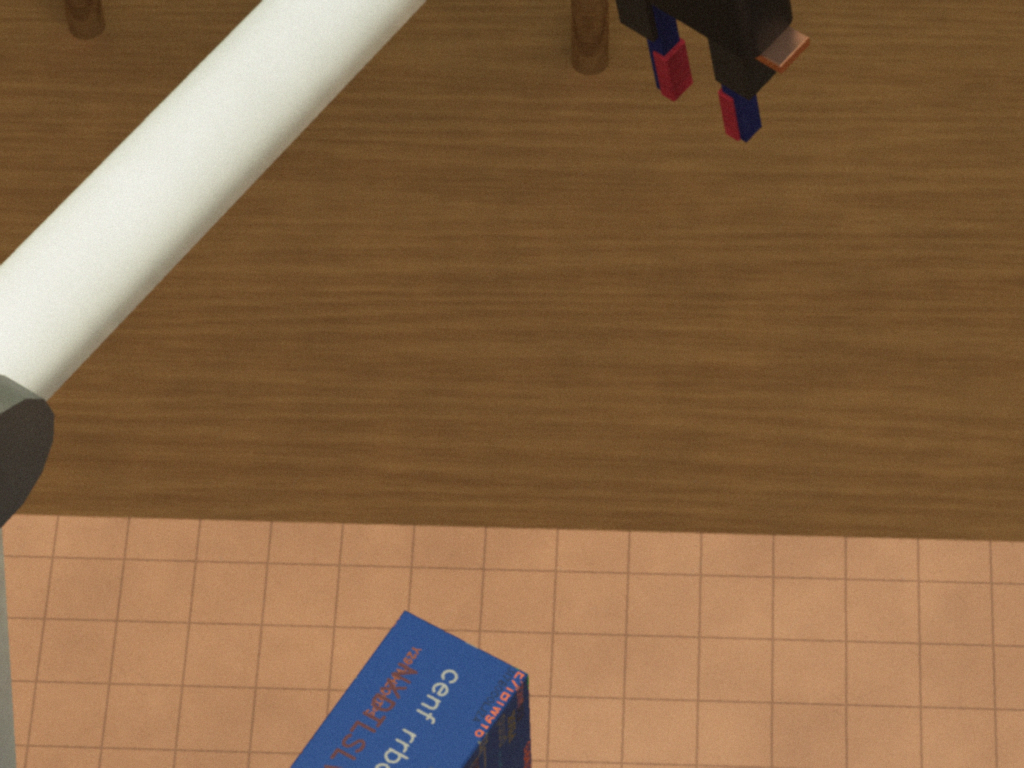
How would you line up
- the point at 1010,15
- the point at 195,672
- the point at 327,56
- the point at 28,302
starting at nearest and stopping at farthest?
the point at 28,302, the point at 327,56, the point at 195,672, the point at 1010,15

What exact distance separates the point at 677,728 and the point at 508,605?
96 millimetres

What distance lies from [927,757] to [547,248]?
1184 mm

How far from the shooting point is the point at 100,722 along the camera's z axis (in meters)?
1.693

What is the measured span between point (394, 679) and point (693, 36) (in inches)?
60.13

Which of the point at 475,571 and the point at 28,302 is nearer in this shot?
the point at 28,302

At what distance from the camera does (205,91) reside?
1.374 m

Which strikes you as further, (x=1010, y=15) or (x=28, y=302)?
(x=1010, y=15)

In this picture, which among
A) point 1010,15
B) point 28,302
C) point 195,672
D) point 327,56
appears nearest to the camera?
point 28,302

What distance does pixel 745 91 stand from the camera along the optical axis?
1.713 meters

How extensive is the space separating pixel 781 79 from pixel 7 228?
22.82 inches

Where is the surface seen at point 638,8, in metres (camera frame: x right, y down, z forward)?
(0.056, -0.165, 1.727)

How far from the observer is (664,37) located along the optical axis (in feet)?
5.727

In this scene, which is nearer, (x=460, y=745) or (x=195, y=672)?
(x=460, y=745)

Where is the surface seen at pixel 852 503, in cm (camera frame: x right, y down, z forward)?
(23.3, 8.2, 269.1)

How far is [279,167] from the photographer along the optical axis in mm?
2868

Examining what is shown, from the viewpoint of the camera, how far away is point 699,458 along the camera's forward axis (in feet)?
8.906

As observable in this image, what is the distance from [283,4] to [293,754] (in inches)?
15.96

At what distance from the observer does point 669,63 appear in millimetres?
1757

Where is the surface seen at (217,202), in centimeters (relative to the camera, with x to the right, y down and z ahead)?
(-10.2, -6.3, 136.5)

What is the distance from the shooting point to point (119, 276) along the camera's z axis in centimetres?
133.0

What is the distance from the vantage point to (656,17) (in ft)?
5.678

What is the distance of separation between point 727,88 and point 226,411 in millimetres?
1065
